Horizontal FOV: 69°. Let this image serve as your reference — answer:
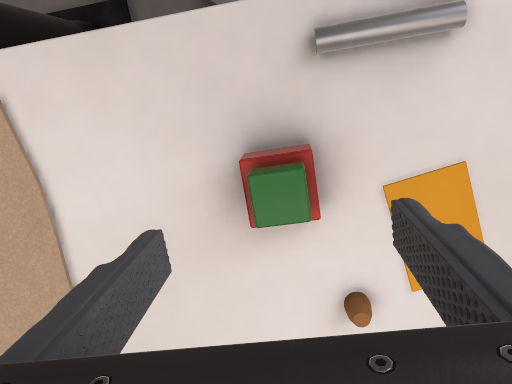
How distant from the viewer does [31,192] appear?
327 millimetres

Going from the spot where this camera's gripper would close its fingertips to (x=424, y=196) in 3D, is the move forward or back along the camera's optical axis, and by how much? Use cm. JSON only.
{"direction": "forward", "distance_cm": 11.7}

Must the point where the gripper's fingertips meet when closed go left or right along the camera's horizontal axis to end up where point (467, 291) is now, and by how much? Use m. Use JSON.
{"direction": "right", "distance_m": 0.047}

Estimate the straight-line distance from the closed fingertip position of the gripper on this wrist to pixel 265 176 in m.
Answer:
0.080

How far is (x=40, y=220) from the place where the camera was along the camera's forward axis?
0.333m

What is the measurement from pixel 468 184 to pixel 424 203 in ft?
0.117

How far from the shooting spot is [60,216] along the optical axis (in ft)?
1.105

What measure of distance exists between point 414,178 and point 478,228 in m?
0.068

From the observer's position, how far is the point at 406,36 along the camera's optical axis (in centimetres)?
26.1

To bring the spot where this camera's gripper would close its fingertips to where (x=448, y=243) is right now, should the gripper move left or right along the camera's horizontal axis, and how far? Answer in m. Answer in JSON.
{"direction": "right", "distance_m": 0.053}

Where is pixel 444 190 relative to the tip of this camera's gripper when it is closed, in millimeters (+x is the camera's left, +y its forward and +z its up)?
(-140, 114, 23)

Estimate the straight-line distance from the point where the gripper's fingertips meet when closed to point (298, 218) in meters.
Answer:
0.081

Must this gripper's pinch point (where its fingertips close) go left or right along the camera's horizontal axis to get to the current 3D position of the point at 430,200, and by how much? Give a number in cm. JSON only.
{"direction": "right", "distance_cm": 13.1}

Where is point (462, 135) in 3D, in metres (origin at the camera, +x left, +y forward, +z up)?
(-0.158, 0.288, 0.043)

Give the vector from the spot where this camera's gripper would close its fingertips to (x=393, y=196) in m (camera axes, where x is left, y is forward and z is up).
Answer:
(-0.101, 0.119, 0.019)

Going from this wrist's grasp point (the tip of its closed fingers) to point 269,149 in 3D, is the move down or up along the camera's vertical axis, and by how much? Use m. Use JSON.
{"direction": "up", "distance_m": 0.057}

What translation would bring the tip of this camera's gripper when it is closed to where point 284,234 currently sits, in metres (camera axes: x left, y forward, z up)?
(-0.015, 0.138, -0.014)

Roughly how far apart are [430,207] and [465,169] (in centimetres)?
3.9

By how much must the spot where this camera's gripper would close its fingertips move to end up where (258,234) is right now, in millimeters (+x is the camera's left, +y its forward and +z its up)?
(7, 140, -14)

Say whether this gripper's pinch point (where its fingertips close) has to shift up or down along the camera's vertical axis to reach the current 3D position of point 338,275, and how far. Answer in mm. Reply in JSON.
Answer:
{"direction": "down", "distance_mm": 51}
